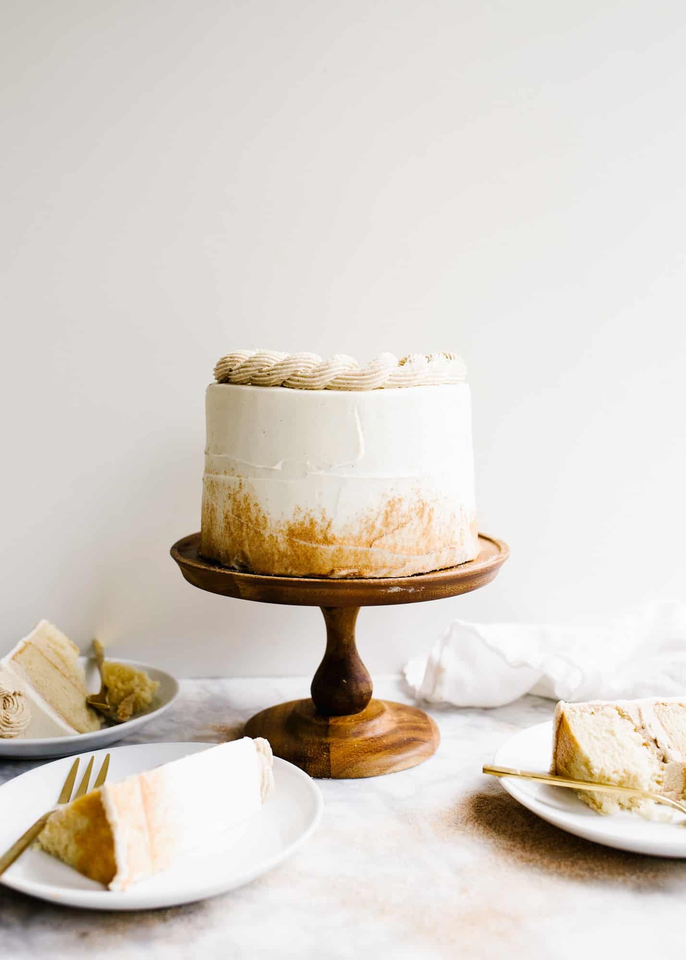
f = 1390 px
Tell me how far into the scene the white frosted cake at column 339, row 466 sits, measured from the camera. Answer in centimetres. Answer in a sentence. The camera is separated from the white frosted cake at column 339, row 466 by 87.6 cm.
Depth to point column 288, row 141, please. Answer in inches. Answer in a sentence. From the lens, point column 288, row 141 is about 42.0 in away.
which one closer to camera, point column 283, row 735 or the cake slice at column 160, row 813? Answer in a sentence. Depth-wise, of point column 283, row 735 and the cake slice at column 160, row 813, the nearer is the cake slice at column 160, row 813.
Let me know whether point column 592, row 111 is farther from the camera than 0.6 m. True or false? true
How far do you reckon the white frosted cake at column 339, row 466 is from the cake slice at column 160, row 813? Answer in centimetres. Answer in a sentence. The estimated distance from the cake slice at column 160, row 813 to the white frosted cake at column 339, row 466 is 24.3 cm.
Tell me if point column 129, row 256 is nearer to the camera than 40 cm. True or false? false
